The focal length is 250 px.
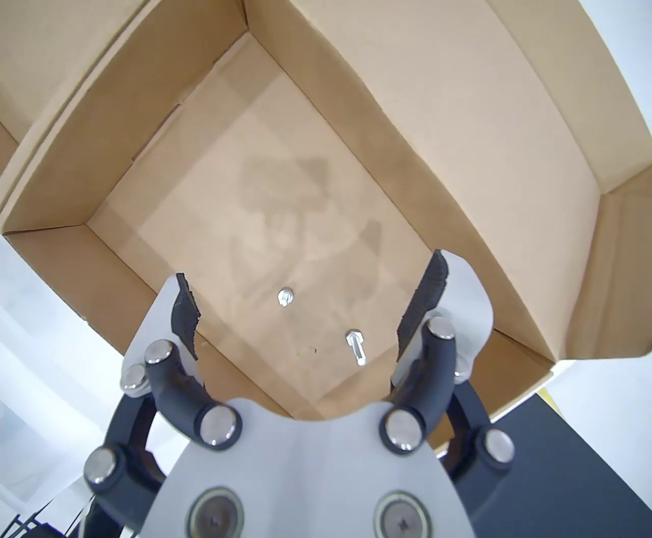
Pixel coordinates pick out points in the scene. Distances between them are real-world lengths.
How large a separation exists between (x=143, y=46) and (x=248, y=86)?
6.8 centimetres

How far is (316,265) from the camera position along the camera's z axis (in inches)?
8.15

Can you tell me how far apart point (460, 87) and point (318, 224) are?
0.427 ft

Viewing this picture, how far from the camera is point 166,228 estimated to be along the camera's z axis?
0.659 ft

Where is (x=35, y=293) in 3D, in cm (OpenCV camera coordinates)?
(-26.4, 3.1, 22.2)

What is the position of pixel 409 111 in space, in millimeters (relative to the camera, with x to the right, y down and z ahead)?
(50, -76, 122)

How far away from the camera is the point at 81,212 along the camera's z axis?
0.187 m

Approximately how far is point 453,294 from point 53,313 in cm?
33.3

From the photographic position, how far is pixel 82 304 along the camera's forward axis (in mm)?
157

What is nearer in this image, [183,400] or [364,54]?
[183,400]

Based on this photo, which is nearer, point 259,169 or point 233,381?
point 259,169

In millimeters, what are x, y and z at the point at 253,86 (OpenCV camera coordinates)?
(-43, -127, 175)

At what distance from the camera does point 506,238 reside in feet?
0.449

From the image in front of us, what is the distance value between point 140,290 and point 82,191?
0.277 feet

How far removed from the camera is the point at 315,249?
0.204 m

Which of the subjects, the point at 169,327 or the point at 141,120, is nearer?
the point at 169,327

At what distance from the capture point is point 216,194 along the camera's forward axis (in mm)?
194

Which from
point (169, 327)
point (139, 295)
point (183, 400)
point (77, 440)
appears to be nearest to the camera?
point (183, 400)

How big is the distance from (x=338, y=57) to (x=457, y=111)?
7.4cm

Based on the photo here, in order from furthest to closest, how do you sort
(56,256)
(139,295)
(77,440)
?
(77,440)
(139,295)
(56,256)

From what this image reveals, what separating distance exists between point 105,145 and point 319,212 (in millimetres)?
153

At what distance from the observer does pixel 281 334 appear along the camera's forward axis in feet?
0.733

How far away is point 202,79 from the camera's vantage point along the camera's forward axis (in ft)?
0.570
